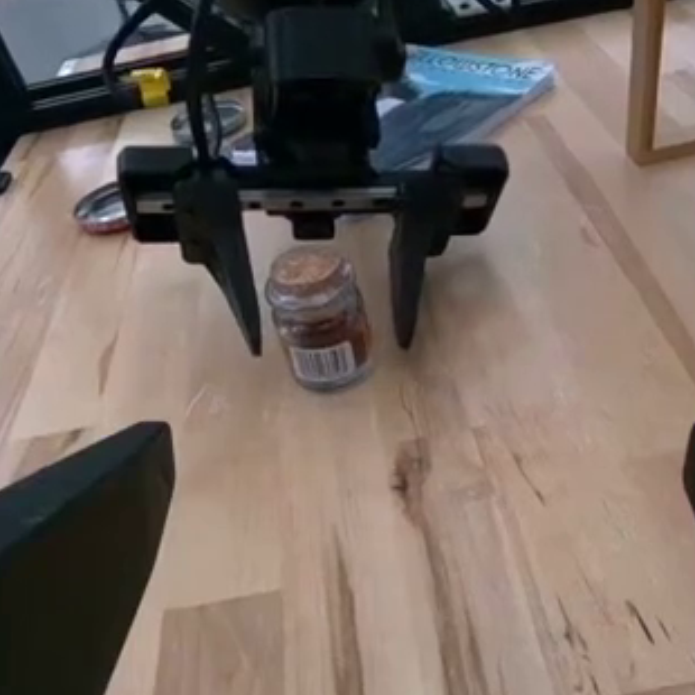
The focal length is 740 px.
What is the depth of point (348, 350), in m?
0.32
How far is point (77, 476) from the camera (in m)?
0.08
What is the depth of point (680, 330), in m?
0.33
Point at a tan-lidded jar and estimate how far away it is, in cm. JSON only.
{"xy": [312, 292], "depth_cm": 30.4}
